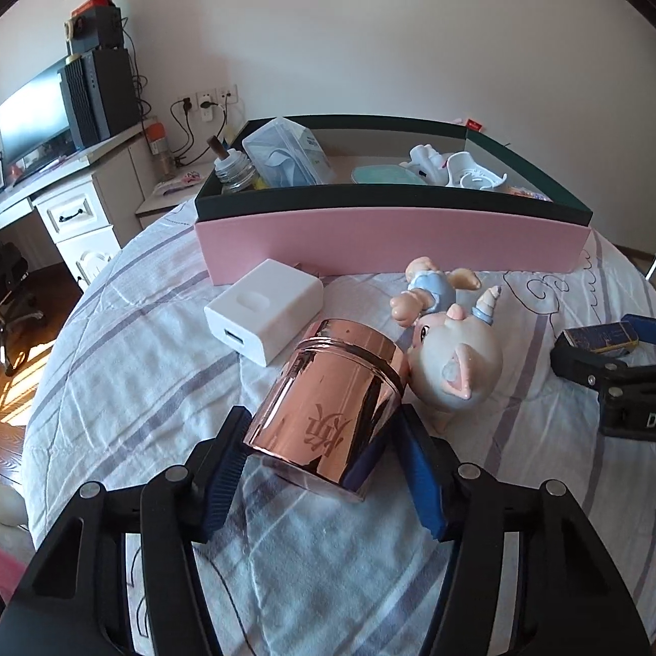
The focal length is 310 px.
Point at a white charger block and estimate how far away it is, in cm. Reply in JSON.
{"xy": [271, 304], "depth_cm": 14.6}
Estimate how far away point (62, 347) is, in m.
0.15
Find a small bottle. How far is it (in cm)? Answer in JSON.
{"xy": [237, 174], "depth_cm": 17.6}
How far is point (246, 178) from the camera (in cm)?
17.9
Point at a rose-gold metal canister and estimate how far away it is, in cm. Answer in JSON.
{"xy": [321, 418], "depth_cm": 8.8}
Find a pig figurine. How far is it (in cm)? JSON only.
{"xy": [456, 353], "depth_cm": 9.8}
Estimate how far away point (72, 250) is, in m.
0.82
